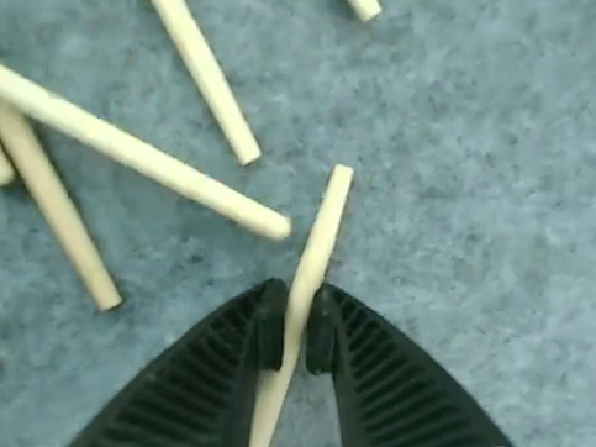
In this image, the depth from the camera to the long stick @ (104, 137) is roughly 12.0 cm.
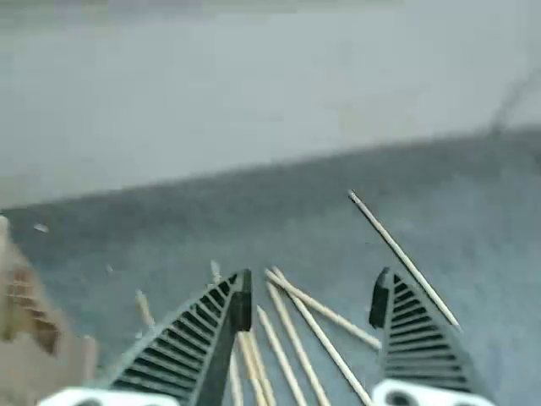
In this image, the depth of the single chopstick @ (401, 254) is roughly 38.2 cm.
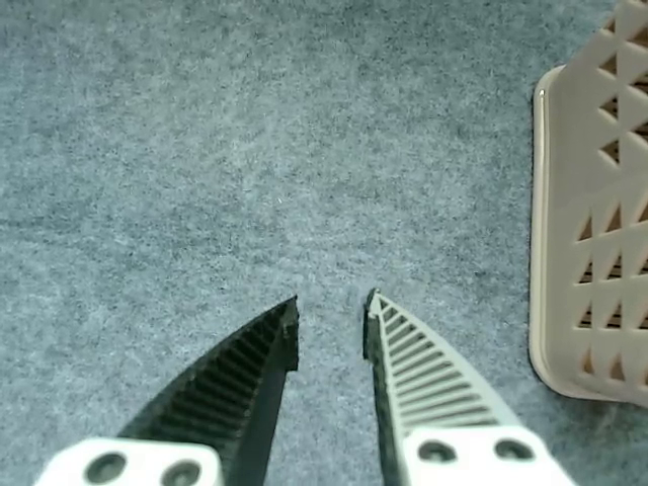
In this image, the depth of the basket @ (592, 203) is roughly 15.9 cm.
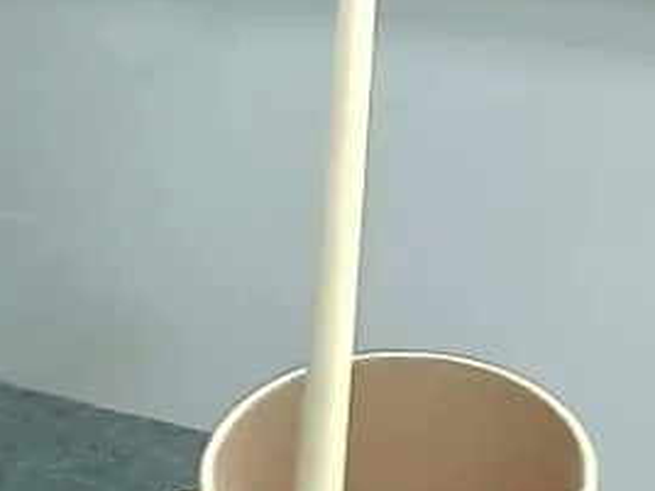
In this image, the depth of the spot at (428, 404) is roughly 24.2 cm.
